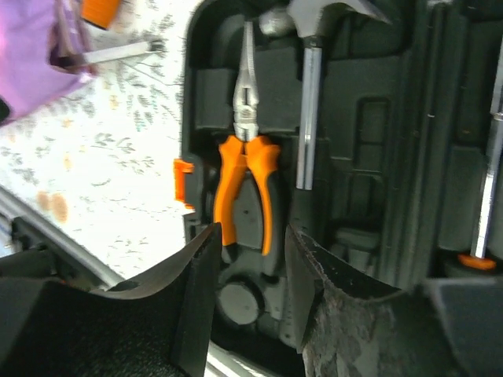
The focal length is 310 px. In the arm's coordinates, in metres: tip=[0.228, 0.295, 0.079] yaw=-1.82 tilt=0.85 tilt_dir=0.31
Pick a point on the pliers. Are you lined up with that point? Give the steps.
Pliers: pixel (247, 151)
Going straight down, the gripper lands at: (290, 211)
Gap right in the picture: about -0.034 m
Gap up in the picture: about 0.035 m
Picture right, in the arm's axes = (cos(yaw), sin(yaw)) = (cos(-1.82), sin(-1.82)) = (-0.247, -0.969)
Picture up, in the arm's axes = (-sin(yaw), cos(yaw)) = (0.969, -0.247)
Move = gap right * picture right + gap up * picture up = -0.034 * (-0.247, -0.969) + 0.035 * (0.969, -0.247) = (0.042, 0.024) m
Goal = tip + move = (0.228, 0.295) + (0.042, 0.024) = (0.270, 0.319) m
Length of the move = sqrt(0.042^2 + 0.024^2) = 0.048 m
Lined up (within 0.02 m)? 0.048 >= 0.02, so no
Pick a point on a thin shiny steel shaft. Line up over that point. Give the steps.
Thin shiny steel shaft: pixel (311, 78)
Going straight down, the gripper lands at: (290, 211)
Gap right in the picture: about 0.011 m
Gap up in the picture: about 0.076 m
Picture right, in the arm's axes = (cos(yaw), sin(yaw)) = (cos(-1.82), sin(-1.82)) = (-0.247, -0.969)
Picture up, in the arm's axes = (-sin(yaw), cos(yaw)) = (0.969, -0.247)
Move = gap right * picture right + gap up * picture up = 0.011 * (-0.247, -0.969) + 0.076 * (0.969, -0.247) = (0.071, -0.029) m
Goal = tip + move = (0.228, 0.295) + (0.071, -0.029) = (0.299, 0.266) m
Length of the move = sqrt(0.071^2 + (-0.029)^2) = 0.077 m
Lined up to begin with (within 0.02 m)? 0.077 >= 0.02, so no
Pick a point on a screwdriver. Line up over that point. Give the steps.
Screwdriver: pixel (477, 261)
Going straight down, the gripper lands at: (290, 211)
Gap right in the picture: about 0.094 m
Gap up in the picture: about -0.014 m
Picture right, in the arm's axes = (cos(yaw), sin(yaw)) = (cos(-1.82), sin(-1.82)) = (-0.247, -0.969)
Picture up, in the arm's axes = (-sin(yaw), cos(yaw)) = (0.969, -0.247)
Move = gap right * picture right + gap up * picture up = 0.094 * (-0.247, -0.969) + (-0.014) * (0.969, -0.247) = (-0.037, -0.088) m
Goal = tip + move = (0.228, 0.295) + (-0.037, -0.088) = (0.191, 0.207) m
Length of the move = sqrt((-0.037)^2 + (-0.088)^2) = 0.095 m
Lined up to begin with (within 0.02 m)? 0.095 >= 0.02, so no
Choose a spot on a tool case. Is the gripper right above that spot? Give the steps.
Tool case: pixel (407, 84)
Going straight down, the gripper lands at: (290, 211)
Gap right in the picture: about 0.059 m
Gap up in the picture: about 0.069 m
Picture right, in the arm's axes = (cos(yaw), sin(yaw)) = (cos(-1.82), sin(-1.82)) = (-0.247, -0.969)
Picture up, in the arm's axes = (-sin(yaw), cos(yaw)) = (0.969, -0.247)
Move = gap right * picture right + gap up * picture up = 0.059 * (-0.247, -0.969) + 0.069 * (0.969, -0.247) = (0.052, -0.074) m
Goal = tip + move = (0.228, 0.295) + (0.052, -0.074) = (0.280, 0.221) m
Length of the move = sqrt(0.052^2 + (-0.074)^2) = 0.090 m
Lined up (within 0.02 m)? 0.090 >= 0.02, so no
